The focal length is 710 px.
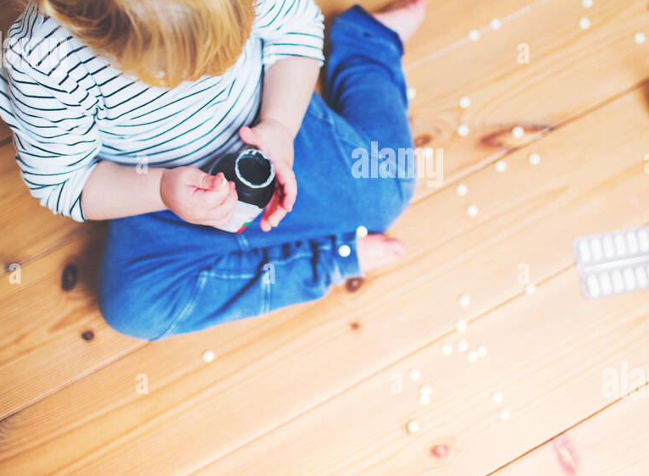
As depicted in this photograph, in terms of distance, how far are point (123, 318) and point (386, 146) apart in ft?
1.48

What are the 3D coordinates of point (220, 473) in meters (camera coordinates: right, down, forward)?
(-0.15, 0.35, 1.08)

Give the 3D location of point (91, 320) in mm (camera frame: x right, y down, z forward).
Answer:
(-356, 126, 1138)

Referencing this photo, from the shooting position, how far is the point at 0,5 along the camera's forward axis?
126cm

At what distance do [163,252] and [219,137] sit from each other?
0.19 meters

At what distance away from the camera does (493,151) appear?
1.11m

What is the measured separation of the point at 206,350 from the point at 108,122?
408 millimetres

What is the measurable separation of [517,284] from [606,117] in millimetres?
312

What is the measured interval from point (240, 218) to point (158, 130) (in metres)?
0.15

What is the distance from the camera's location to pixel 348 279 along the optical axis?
3.62 feet

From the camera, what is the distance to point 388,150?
1046 mm

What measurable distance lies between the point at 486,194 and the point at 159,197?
0.50 metres

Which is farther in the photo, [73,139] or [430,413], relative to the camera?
[430,413]

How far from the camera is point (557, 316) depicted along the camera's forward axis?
3.45 ft

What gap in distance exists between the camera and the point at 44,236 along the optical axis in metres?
1.17

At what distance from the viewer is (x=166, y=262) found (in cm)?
102

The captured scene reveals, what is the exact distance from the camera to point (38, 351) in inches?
44.9

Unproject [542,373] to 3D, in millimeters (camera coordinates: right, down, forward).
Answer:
(327, 203, 1040)

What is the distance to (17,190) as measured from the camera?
1.19 metres

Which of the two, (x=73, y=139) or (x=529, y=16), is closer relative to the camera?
(x=73, y=139)
